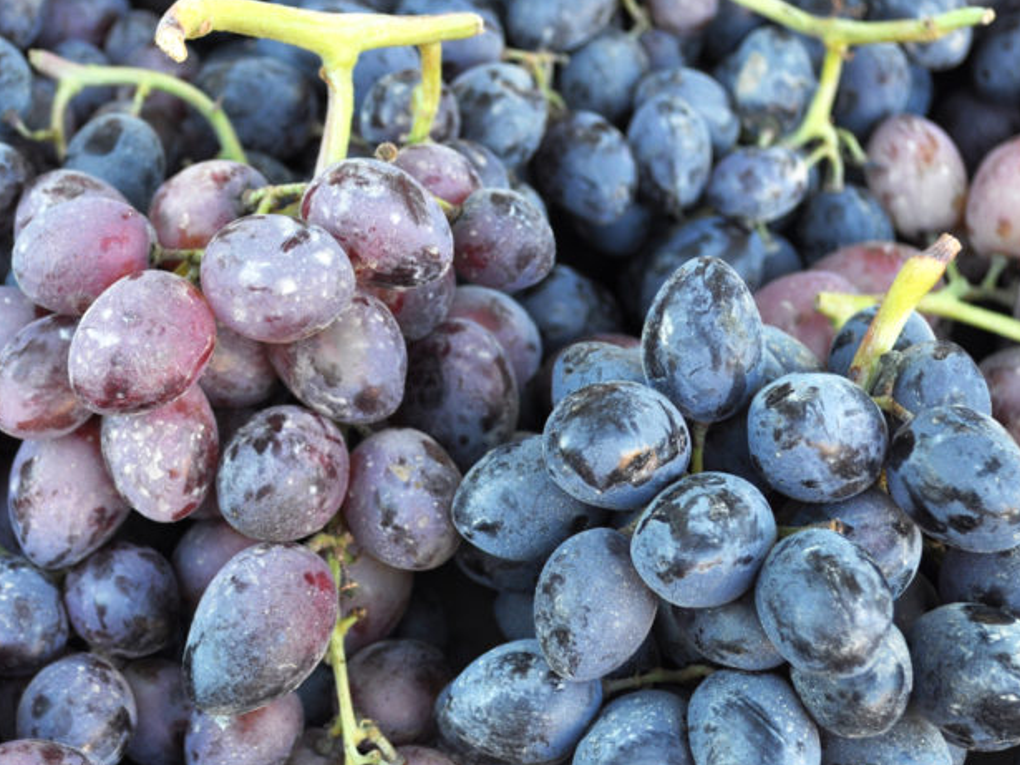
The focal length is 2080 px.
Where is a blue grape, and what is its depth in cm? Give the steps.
Position in the image: (516, 711)
Edges: (437, 714), (601, 706)
Span in pixels = √((601 − 437)² + (714 − 706)²) = 164 px
True span ≈ 2.0 cm
Depth = focal length × true span ÷ span in pixels = 2080 × 2.0 ÷ 164 = 25.4 cm
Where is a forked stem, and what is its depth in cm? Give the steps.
Position in the image: (320, 42)
Edges: (161, 19), (438, 72)
Span in pixels = √((438 − 161)² + (72 − 19)²) = 282 px
True span ≈ 3.8 cm
Depth = focal length × true span ÷ span in pixels = 2080 × 3.8 ÷ 282 = 28.0 cm
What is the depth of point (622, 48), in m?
0.343
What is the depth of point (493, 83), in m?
0.319
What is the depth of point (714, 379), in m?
0.254
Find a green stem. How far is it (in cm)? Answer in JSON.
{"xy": [773, 4], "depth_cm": 34.3}
